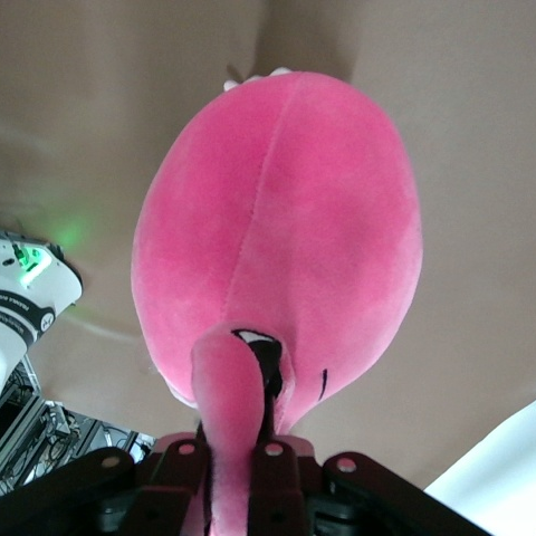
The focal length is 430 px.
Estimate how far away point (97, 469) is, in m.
0.108
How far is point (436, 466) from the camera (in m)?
1.095
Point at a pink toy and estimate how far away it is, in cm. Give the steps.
Pixel: (287, 235)
Opposite edges: (142, 205), (363, 373)
Size in pixels = √((363 - 142)² + (373 - 205)²) = 278 px
True size ≈ 12.7 cm
Distance = focal length · true size / size in pixels = 430 · 12.7 / 278 = 19.6 cm
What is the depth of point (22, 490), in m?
0.101
